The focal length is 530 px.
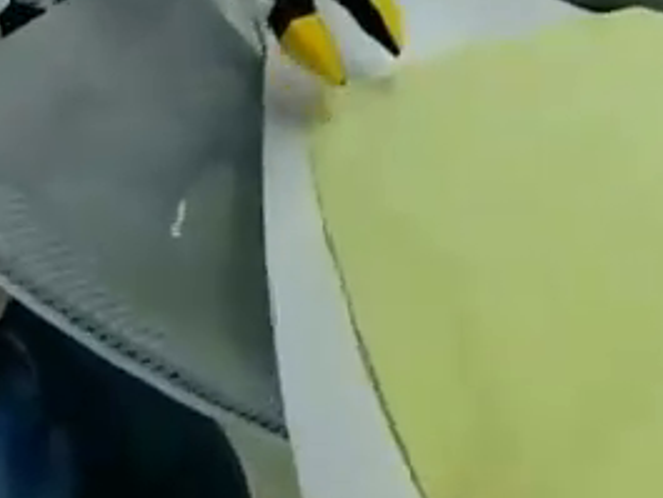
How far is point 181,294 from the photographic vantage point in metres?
0.20

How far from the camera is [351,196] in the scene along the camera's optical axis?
26.3cm

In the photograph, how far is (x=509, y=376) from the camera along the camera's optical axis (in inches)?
6.13

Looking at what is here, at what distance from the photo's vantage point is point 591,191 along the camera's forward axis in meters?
0.21

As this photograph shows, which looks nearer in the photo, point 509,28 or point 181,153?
point 181,153

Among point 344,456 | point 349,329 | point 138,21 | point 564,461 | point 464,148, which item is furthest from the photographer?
point 138,21

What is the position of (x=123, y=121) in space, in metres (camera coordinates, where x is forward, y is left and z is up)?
(0.253, 0.111, 0.064)

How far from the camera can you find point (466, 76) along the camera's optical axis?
1.068 feet

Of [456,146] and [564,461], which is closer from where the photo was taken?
[564,461]

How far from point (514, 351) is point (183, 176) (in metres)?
0.19

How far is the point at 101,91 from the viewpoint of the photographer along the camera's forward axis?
25.4 cm

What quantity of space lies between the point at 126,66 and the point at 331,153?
14.3 centimetres

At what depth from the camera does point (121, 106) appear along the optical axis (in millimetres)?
261

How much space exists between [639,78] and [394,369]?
22.8 cm

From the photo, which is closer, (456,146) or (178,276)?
(178,276)

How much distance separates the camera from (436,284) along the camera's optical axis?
0.647 ft

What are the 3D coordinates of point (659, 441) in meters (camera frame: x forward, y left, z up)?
(0.116, -0.086, -0.053)

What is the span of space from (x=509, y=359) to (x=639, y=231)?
7.7 centimetres

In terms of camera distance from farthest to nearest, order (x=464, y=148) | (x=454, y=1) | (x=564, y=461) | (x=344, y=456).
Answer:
(x=454, y=1) → (x=464, y=148) → (x=344, y=456) → (x=564, y=461)

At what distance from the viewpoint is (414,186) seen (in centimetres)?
24.9

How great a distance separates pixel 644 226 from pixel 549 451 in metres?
0.10

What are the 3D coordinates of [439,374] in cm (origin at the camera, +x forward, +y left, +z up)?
(16.7, -3.4, -4.1)

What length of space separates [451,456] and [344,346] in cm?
6.3
